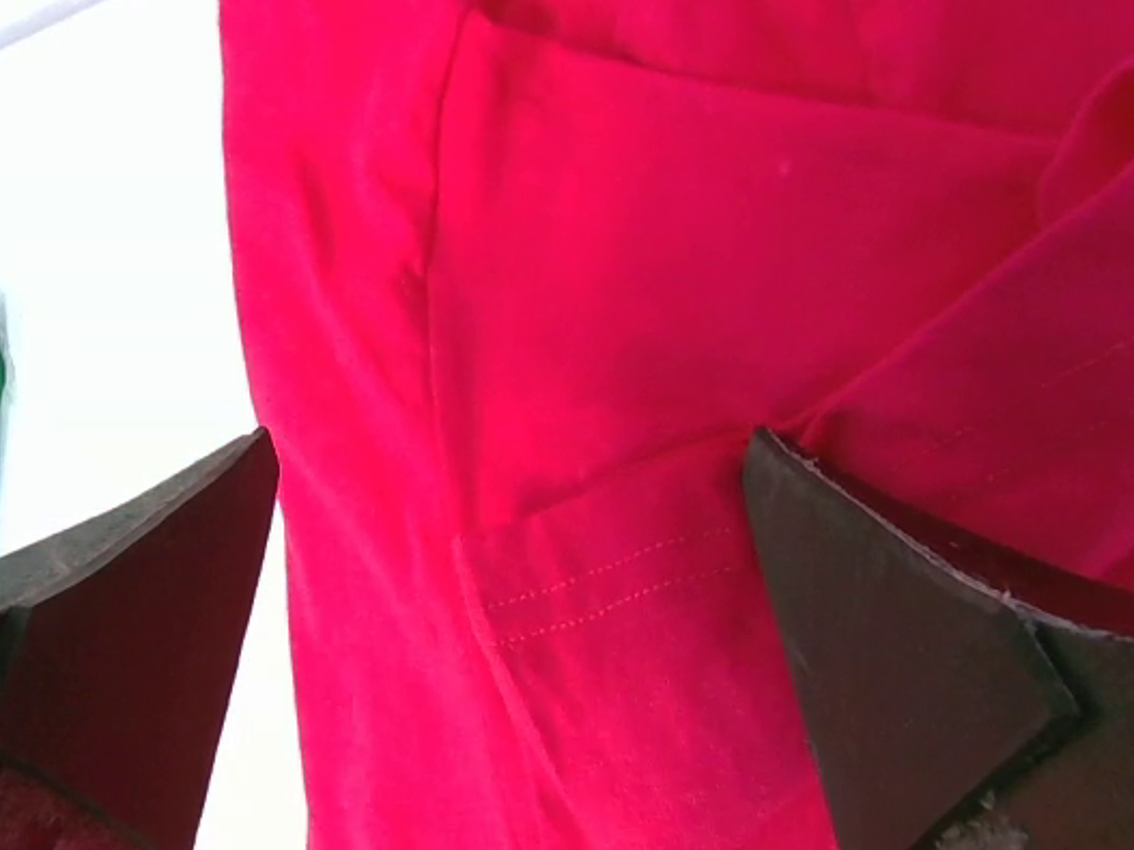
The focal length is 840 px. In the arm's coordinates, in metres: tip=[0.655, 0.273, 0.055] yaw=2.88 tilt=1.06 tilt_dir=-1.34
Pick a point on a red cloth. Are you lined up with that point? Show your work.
Red cloth: pixel (646, 151)
Spot straight below the gripper: (571, 445)
Error right in the picture ≈ 0.015 m
Error up in the picture ≈ 0.055 m
Picture right, in the arm's axes = (cos(yaw), sin(yaw)) = (cos(2.88), sin(2.88)) = (-0.966, 0.259)
Picture up, in the arm's axes = (-sin(yaw), cos(yaw)) = (-0.259, -0.966)
Move = error right * picture right + error up * picture up = 0.015 * (-0.966, 0.259) + 0.055 * (-0.259, -0.966) = (-0.029, -0.049) m
Target = tip + move = (0.655, 0.273) + (-0.029, -0.049) = (0.626, 0.224) m
Distance to move = sqrt((-0.029)^2 + (-0.049)^2) = 0.057 m
Lined up (within 0.02 m)? 0.057 >= 0.02, so no
